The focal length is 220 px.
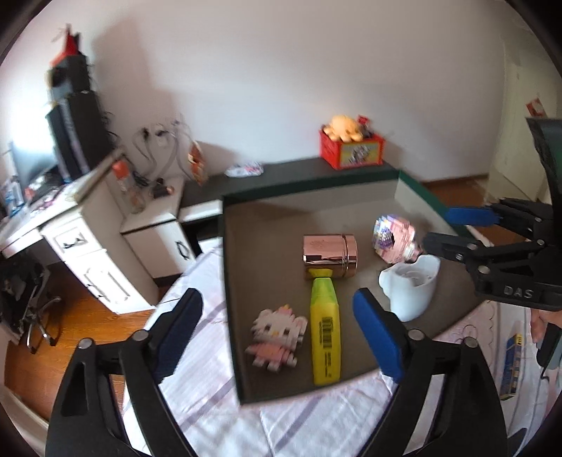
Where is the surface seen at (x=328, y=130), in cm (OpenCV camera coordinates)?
(27.8, -52.9, 102.3)

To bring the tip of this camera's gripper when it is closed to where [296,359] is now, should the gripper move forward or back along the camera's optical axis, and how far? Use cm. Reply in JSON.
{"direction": "forward", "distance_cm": 2.1}

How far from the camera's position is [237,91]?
0.902 m

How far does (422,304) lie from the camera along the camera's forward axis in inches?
6.11

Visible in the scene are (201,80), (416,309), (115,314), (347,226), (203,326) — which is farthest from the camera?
(115,314)

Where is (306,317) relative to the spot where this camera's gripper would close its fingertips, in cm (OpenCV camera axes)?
(2.8, 4.6, 5.9)

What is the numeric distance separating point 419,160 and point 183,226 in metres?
1.779

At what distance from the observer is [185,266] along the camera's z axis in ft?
3.372

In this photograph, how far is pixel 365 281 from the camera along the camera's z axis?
8.46 inches

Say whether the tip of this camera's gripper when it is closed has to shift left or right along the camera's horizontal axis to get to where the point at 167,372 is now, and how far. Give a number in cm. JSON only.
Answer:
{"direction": "left", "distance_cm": 4.2}

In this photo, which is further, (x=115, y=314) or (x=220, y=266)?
(x=115, y=314)

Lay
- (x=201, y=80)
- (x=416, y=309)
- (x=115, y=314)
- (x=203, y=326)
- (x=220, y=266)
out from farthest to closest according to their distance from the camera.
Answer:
1. (x=115, y=314)
2. (x=201, y=80)
3. (x=220, y=266)
4. (x=203, y=326)
5. (x=416, y=309)

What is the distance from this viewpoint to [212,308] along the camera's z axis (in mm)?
209

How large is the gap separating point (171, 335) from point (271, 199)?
8.97 inches

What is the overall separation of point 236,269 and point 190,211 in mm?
770

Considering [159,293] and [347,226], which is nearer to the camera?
[347,226]

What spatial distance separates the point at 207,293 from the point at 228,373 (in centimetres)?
9.4

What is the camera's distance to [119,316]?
3.022 ft

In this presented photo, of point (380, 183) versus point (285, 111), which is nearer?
point (380, 183)

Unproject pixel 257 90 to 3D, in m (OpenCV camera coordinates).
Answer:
(-0.094, -0.709, 0.923)

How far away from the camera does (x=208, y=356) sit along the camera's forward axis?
0.554 feet

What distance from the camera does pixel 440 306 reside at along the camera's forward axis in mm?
175

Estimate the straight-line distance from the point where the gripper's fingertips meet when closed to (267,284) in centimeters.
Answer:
9.2

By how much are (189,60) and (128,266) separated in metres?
1.017

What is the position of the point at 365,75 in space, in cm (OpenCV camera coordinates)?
(52.5, -91.9, 94.8)

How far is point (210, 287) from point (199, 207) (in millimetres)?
766

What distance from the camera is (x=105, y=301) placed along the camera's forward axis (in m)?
0.833
